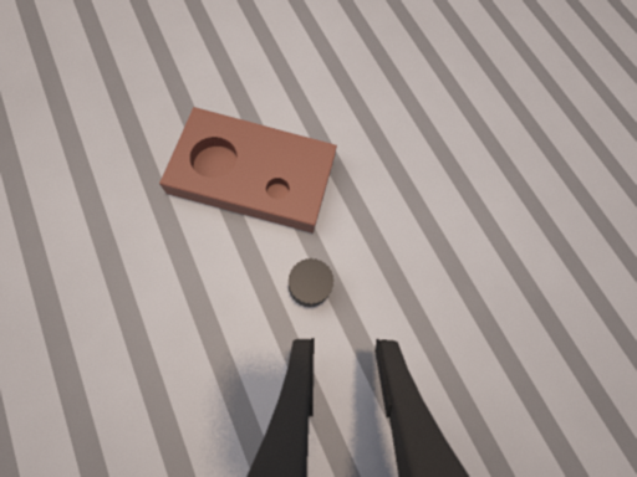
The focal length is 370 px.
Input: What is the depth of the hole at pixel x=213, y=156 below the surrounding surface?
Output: 0.3 in.
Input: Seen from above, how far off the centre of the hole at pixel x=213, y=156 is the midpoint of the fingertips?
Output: 3.9 in.
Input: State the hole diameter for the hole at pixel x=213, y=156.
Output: 0.8 in.
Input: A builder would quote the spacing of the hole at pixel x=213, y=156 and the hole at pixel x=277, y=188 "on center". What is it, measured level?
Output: 1.3 in.
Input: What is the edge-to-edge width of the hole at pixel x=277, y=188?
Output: 0.4 in.
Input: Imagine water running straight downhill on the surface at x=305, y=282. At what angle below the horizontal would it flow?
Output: 0 degrees.
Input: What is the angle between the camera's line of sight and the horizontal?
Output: 71 degrees.
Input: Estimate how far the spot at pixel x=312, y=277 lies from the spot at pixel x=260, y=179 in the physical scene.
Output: 2.0 in.
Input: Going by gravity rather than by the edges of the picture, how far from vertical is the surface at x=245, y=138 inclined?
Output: 90 degrees.
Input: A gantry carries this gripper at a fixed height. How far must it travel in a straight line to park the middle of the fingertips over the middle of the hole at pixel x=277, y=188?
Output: 2.9 in.
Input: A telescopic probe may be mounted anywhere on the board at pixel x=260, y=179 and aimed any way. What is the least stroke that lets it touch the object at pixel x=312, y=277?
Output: 0.6 in.
